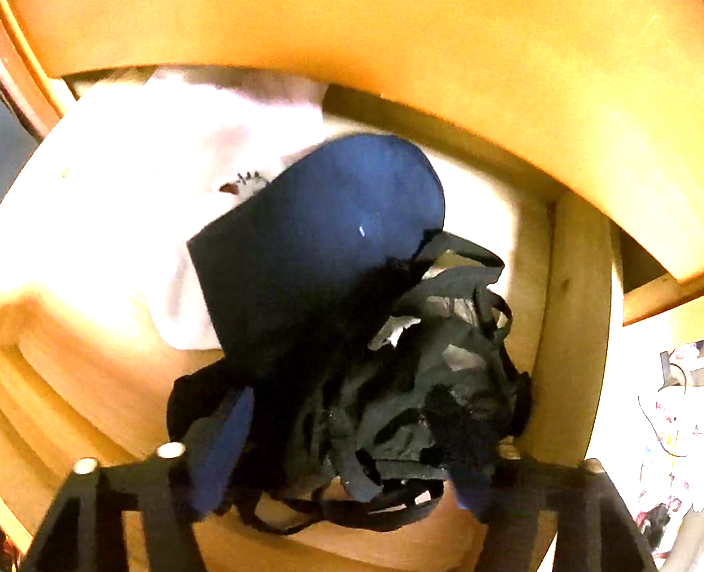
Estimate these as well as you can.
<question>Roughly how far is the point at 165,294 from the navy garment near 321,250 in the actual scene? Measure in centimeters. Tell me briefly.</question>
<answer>I get 8.5 centimetres.</answer>
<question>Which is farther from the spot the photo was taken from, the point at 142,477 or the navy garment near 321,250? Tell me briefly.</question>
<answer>The navy garment near 321,250 lies farther out.</answer>
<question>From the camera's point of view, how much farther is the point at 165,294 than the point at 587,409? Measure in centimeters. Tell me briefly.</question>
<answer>Approximately 3.5 centimetres.</answer>
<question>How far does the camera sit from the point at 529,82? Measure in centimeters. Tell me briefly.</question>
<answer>Estimated at 6.2 centimetres.</answer>
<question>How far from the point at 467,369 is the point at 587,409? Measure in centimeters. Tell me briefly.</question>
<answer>7.0 centimetres</answer>
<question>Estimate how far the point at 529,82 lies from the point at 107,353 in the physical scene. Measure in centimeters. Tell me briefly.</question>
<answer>Looks like 23.0 centimetres.</answer>
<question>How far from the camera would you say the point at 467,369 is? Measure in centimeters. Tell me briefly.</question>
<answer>I'd estimate 15.9 centimetres.</answer>
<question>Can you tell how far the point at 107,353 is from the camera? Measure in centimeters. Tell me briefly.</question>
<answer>Maybe 14.5 centimetres.</answer>
